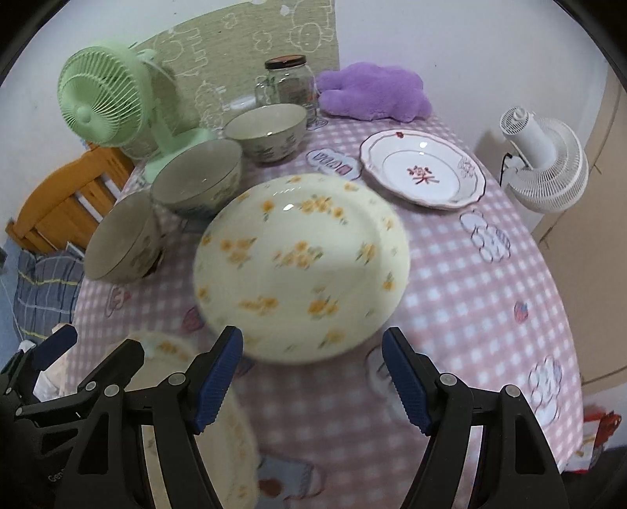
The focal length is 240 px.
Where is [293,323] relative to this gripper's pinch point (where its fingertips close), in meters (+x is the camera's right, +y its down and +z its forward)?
(-0.016, 0.009, 0.067)

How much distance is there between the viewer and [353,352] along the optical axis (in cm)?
19.4

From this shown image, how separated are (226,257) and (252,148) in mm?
153

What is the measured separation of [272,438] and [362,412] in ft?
0.26

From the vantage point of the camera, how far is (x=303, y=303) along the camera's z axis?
0.704ft

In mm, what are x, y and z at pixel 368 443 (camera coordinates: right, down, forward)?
(46, 140, 153)

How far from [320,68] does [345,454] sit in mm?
597

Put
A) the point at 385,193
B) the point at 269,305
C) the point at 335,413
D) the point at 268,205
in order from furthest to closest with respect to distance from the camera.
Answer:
the point at 385,193 > the point at 268,205 > the point at 269,305 > the point at 335,413

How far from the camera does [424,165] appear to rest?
0.30 meters

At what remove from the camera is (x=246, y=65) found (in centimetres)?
34.2

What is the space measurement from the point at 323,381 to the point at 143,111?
40.9cm

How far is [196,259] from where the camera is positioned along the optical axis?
221mm

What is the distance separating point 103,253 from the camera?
0.740 ft

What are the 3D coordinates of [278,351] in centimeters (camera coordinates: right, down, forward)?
(-2.4, 6.1, 16.9)

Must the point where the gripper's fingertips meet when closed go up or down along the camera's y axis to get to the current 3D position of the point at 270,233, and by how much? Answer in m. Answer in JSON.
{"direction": "up", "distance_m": 0.075}

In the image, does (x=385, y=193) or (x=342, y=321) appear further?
(x=385, y=193)

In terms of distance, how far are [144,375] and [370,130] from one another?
47.5 cm

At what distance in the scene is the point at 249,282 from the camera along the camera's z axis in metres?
0.23

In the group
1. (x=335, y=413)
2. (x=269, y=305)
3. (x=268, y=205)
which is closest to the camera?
(x=335, y=413)

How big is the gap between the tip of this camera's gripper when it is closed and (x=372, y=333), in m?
0.06

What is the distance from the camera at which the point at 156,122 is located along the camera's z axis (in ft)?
1.03

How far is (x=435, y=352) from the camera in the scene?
0.18 m

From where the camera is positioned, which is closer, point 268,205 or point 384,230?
point 384,230

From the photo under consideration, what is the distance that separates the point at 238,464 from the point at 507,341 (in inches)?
10.17

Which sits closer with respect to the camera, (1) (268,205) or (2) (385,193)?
(1) (268,205)

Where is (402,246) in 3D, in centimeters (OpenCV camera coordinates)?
(8.0, -2.0, 20.3)

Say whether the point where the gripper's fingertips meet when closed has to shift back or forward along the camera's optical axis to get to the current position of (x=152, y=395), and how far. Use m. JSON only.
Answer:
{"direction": "back", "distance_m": 0.070}
